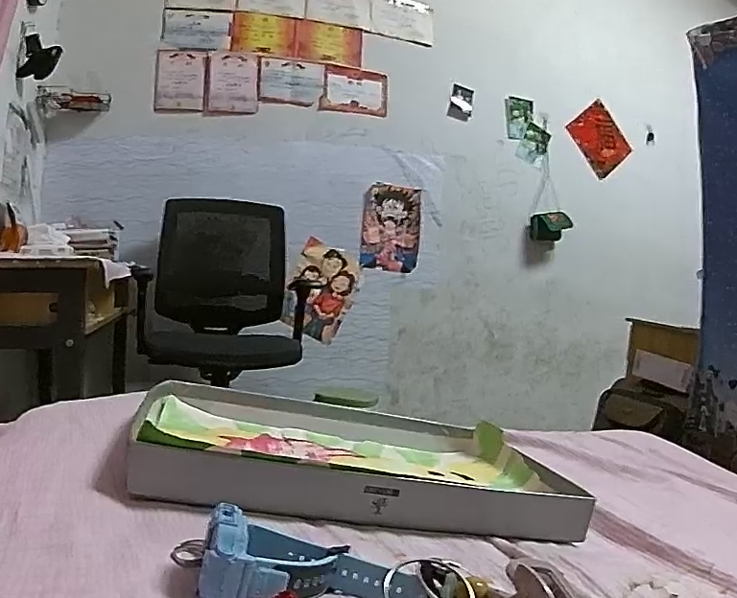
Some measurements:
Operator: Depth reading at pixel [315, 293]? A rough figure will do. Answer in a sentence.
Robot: Looking through the camera, pixel [315, 293] is about 231 centimeters away.
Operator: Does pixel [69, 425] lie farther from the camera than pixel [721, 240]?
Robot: no
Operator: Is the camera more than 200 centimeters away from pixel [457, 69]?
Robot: yes
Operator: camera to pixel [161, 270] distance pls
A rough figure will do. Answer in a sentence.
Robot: The distance between the lens and pixel [161, 270] is 192 centimeters.
